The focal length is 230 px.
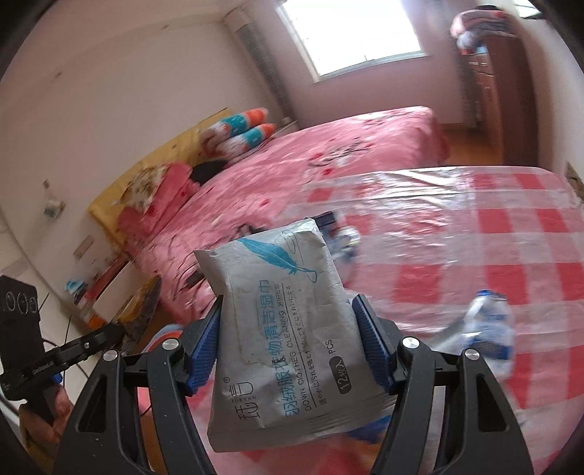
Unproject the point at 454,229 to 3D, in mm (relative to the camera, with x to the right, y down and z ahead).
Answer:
(222, -17, 254)

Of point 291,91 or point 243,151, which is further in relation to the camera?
point 291,91

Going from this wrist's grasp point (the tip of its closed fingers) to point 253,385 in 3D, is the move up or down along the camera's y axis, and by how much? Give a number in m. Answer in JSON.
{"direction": "down", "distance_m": 0.027}

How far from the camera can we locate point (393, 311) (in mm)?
219

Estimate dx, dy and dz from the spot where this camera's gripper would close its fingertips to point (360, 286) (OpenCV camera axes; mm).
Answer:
(80, 19, 137)

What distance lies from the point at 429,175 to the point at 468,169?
90 millimetres

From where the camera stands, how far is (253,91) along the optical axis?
8.325 feet

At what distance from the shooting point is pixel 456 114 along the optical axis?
1627 mm

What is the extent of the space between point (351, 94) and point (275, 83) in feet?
3.352

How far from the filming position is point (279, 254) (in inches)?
5.06

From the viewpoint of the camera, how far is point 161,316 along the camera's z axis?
1.420 m

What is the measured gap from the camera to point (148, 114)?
5.386ft

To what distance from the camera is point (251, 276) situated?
0.116 meters

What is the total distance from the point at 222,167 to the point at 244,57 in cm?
195.4

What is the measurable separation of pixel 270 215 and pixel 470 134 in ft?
7.374

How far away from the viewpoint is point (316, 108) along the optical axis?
100.34 inches

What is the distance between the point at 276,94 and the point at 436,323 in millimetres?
3160

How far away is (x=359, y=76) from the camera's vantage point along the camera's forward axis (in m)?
1.969

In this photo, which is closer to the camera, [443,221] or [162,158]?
[443,221]

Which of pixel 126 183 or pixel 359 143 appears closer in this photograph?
pixel 359 143

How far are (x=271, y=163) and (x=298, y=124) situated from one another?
1939 millimetres

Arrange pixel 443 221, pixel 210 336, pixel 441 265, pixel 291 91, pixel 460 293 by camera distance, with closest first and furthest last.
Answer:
1. pixel 210 336
2. pixel 460 293
3. pixel 441 265
4. pixel 443 221
5. pixel 291 91

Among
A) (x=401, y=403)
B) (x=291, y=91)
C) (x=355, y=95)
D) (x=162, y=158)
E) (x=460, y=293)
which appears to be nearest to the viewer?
(x=401, y=403)

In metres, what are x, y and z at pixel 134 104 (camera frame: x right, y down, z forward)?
(-1.590, -1.369, 1.498)

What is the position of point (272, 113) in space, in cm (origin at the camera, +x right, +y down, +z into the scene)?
(-29.6, -176.6, 272.4)

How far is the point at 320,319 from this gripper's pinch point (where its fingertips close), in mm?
27

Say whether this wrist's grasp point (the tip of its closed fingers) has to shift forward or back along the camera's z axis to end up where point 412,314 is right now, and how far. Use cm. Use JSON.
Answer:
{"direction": "forward", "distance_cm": 7.4}
